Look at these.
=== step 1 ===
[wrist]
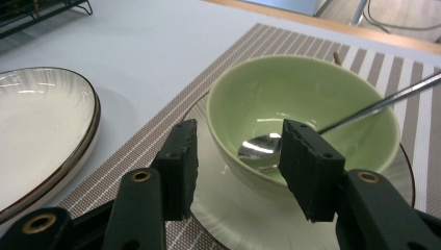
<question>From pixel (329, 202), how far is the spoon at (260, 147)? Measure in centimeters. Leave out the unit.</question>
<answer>10.9</answer>
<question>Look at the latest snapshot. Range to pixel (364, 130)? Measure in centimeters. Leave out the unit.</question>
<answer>15.7</answer>
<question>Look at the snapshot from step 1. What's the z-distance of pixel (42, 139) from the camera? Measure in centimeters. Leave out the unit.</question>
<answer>22.1</answer>
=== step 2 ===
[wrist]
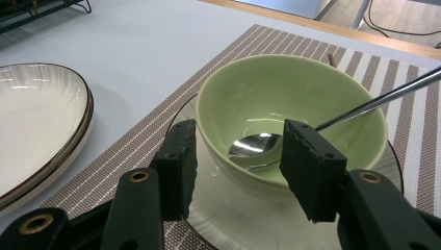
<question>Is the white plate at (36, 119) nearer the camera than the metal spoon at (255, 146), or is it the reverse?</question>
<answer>metal spoon</answer>
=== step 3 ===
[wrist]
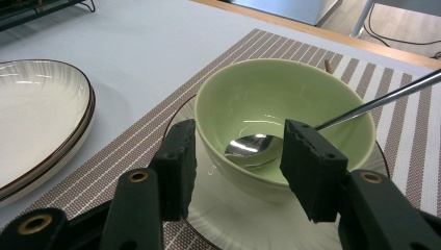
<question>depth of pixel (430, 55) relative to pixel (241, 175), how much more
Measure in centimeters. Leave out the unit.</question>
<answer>139.4</answer>
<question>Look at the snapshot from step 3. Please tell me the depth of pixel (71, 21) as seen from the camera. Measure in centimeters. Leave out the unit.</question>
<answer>41.0</answer>
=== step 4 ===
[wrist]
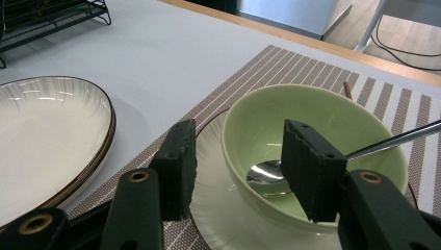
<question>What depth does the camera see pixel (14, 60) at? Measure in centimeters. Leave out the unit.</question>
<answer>35.5</answer>
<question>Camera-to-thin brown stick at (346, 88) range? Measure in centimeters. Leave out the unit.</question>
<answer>25.3</answer>
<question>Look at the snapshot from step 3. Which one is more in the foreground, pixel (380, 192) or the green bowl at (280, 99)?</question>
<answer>pixel (380, 192)</answer>
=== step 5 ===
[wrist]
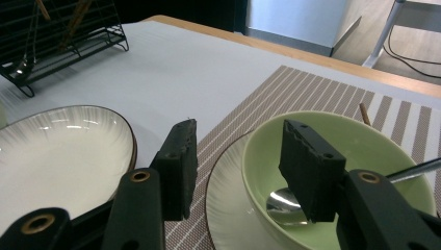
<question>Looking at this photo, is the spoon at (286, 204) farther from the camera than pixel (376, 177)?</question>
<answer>Yes.</answer>
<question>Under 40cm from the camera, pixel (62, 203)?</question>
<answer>Yes.</answer>
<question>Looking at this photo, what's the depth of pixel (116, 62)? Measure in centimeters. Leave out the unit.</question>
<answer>43.7</answer>
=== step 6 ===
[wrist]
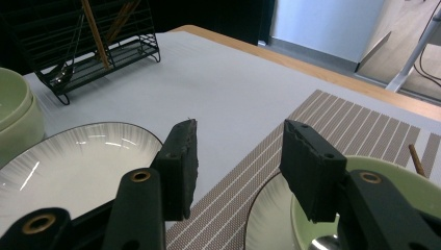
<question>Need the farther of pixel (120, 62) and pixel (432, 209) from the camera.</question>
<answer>pixel (120, 62)</answer>
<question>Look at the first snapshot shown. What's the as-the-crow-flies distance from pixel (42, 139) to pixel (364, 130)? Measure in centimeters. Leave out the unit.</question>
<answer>28.4</answer>
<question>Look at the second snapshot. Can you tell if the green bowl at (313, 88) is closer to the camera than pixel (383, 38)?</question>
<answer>Yes.</answer>
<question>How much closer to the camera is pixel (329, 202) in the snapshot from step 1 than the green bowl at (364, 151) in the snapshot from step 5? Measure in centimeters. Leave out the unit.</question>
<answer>11.3</answer>
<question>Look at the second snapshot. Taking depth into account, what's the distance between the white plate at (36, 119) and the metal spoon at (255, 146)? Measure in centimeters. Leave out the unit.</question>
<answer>22.6</answer>
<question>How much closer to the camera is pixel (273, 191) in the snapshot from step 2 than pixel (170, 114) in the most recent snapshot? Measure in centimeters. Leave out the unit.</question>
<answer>23.5</answer>
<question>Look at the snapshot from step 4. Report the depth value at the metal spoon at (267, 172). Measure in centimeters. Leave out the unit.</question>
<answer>18.8</answer>
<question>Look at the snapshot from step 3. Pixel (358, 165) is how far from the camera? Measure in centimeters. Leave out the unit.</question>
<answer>12.4</answer>
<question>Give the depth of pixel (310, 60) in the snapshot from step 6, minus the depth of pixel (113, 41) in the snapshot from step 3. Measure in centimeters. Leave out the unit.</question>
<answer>140.9</answer>
